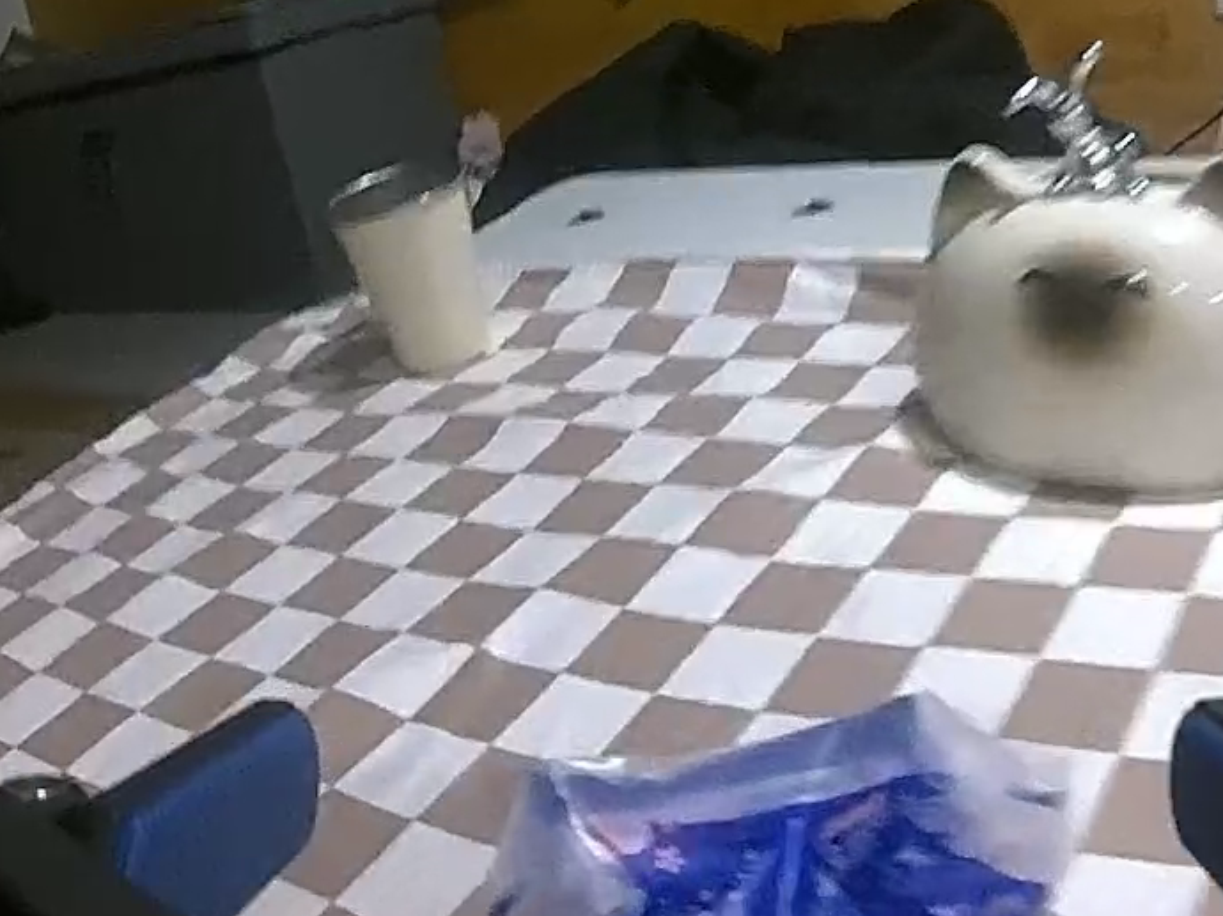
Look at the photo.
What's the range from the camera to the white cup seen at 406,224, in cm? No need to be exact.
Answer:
It's about 69 cm away.
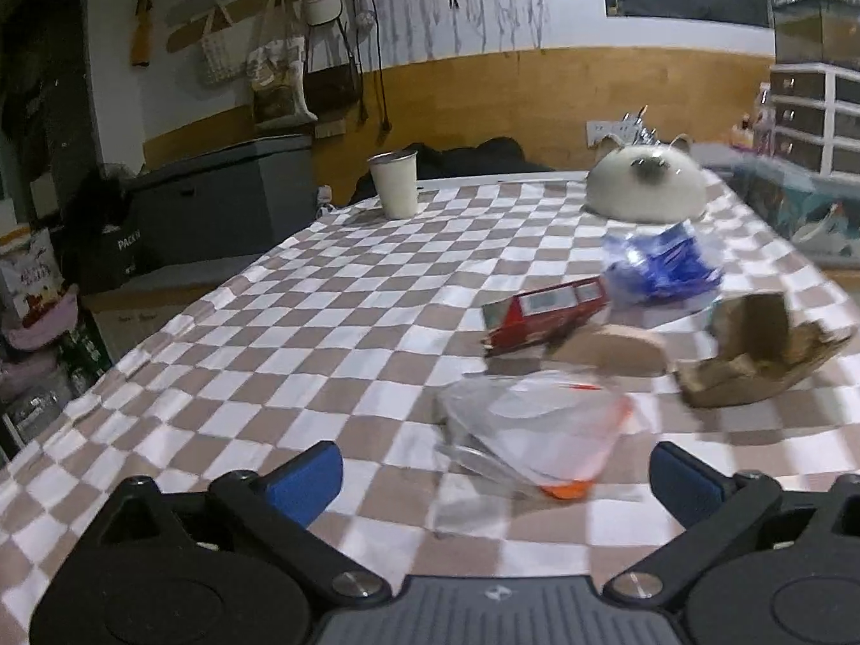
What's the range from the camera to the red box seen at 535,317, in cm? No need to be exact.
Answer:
It's about 32 cm away.
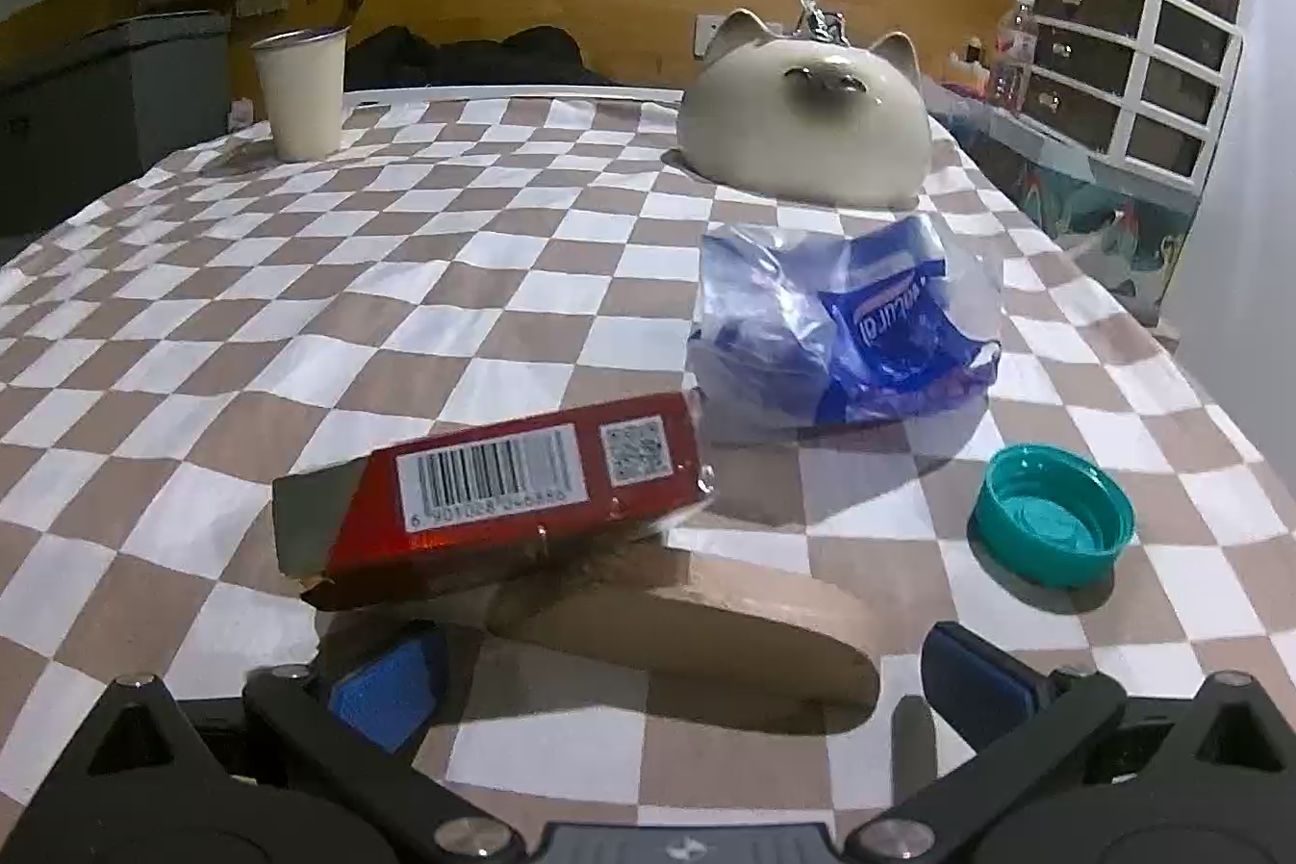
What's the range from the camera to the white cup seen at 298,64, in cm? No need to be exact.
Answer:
It's about 43 cm away.
